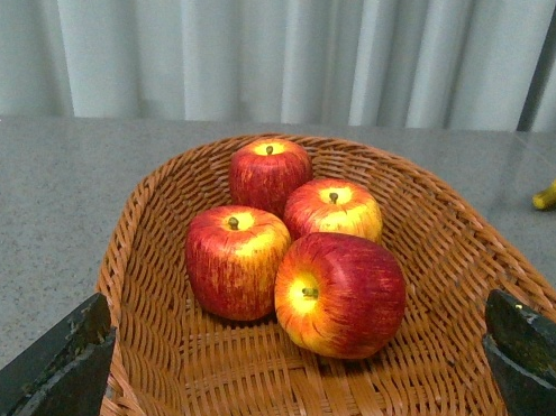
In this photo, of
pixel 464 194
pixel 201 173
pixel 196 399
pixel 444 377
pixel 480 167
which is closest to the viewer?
pixel 196 399

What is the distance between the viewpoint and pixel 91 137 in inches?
22.57

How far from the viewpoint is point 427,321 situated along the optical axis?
297 mm

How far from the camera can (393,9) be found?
1.926 feet

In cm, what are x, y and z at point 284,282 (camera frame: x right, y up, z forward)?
(0.4, -4.1, 25.2)

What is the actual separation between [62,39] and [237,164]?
0.421m

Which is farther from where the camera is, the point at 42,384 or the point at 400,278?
the point at 400,278

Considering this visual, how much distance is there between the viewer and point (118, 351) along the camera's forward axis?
0.192 meters

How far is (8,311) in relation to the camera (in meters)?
0.298

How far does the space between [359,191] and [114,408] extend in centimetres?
21.4

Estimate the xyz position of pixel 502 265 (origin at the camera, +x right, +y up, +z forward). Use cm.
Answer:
(13.0, -3.3, 26.7)

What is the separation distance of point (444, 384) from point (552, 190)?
0.972ft

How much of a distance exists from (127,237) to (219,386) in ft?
0.342

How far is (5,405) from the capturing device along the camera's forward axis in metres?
0.064

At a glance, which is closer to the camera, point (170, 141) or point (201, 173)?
point (201, 173)

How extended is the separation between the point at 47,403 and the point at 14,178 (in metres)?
0.471

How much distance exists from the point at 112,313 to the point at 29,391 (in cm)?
15.3

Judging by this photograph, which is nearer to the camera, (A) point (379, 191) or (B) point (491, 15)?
(A) point (379, 191)

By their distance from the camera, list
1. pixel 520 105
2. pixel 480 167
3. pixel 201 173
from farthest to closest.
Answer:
pixel 520 105
pixel 480 167
pixel 201 173

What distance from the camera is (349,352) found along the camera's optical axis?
0.234m

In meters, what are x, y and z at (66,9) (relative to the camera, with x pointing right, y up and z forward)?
(-0.278, 0.262, 0.568)

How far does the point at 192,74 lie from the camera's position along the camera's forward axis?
0.610m

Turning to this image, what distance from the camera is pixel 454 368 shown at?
263mm
